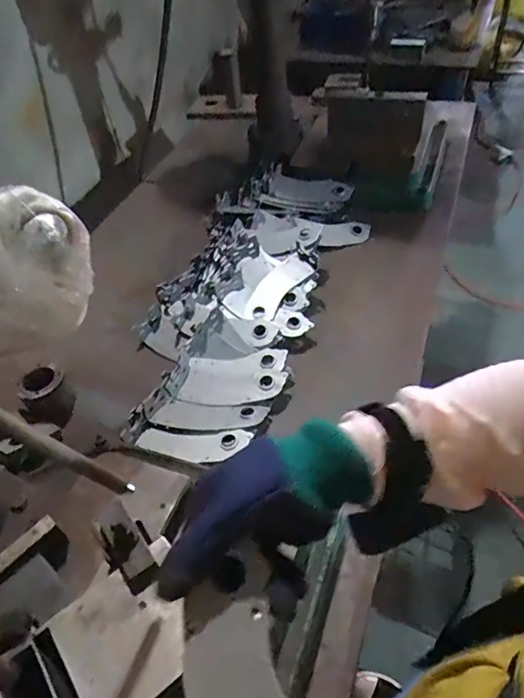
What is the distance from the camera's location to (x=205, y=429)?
29.98 inches

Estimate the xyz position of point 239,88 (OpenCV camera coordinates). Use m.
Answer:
(-0.066, -0.757, 1.472)

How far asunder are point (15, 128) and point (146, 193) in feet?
1.962

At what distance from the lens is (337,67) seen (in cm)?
177.6

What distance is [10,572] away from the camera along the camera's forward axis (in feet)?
1.792

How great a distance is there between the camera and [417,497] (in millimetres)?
387

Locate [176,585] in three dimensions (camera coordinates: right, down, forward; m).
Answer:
(-0.054, 0.148, 0.317)

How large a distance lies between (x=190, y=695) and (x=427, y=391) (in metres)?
0.257

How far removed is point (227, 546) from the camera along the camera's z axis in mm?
328

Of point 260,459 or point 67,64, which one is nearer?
point 260,459

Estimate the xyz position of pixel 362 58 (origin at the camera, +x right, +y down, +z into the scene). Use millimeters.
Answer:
(321, -933, 1626)

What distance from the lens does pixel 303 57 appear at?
1882mm

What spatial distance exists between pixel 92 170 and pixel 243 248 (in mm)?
1048

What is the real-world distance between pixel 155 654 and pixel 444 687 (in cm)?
24.0

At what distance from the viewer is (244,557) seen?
1.099 ft

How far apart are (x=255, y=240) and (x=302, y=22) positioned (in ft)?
4.176

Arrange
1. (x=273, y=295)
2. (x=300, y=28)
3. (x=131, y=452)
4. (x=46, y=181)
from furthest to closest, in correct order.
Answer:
(x=300, y=28) → (x=46, y=181) → (x=273, y=295) → (x=131, y=452)

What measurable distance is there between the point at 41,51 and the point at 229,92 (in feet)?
1.748

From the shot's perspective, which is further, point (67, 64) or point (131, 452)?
point (67, 64)

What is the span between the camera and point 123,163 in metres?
1.809

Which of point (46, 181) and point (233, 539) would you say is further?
point (46, 181)

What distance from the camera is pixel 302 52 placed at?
1878 millimetres

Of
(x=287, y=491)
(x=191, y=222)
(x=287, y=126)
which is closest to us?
(x=287, y=491)
